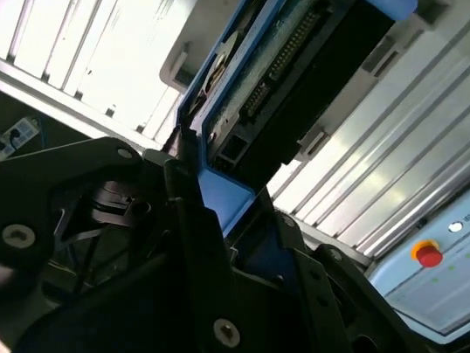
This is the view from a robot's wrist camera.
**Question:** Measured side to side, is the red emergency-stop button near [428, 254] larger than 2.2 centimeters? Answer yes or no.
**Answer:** Yes

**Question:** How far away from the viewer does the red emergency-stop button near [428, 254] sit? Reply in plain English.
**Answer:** Close to 45.6 centimeters.

